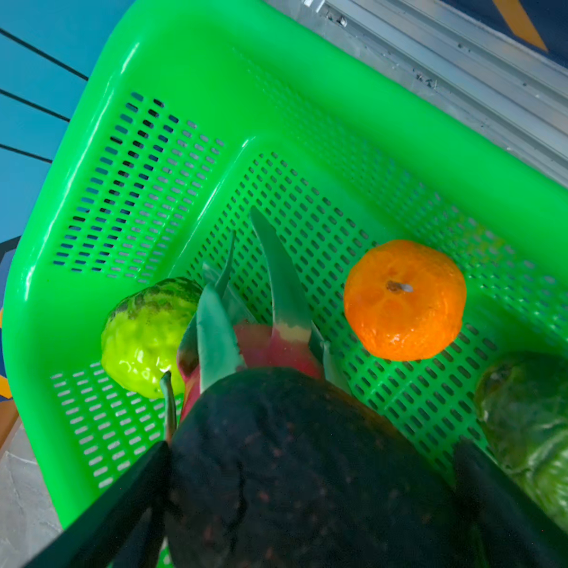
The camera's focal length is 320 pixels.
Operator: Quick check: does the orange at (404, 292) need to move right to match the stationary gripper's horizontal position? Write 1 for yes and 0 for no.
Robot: 0
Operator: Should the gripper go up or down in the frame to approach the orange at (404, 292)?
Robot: up
